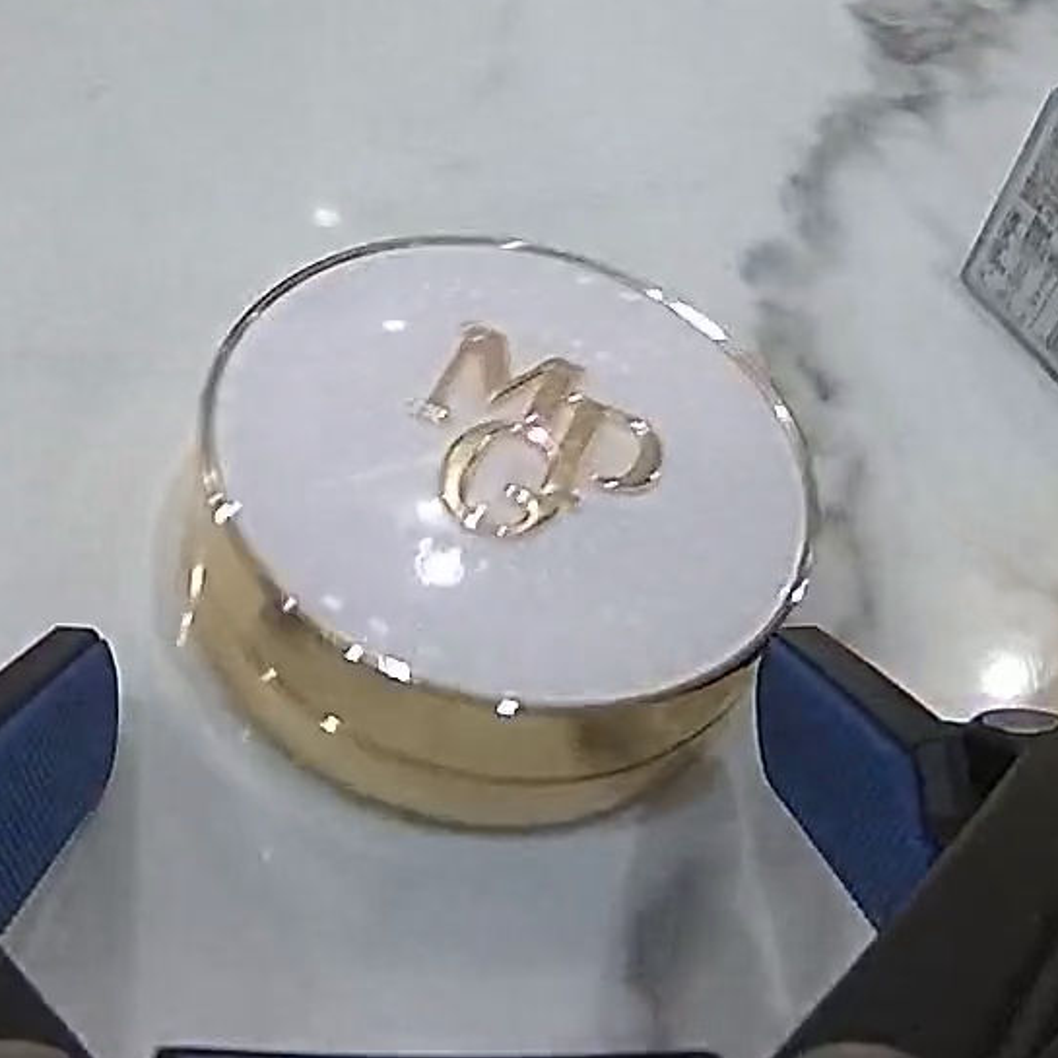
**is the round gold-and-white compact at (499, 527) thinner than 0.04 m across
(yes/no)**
No.

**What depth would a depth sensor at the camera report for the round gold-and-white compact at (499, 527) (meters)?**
0.161 m.

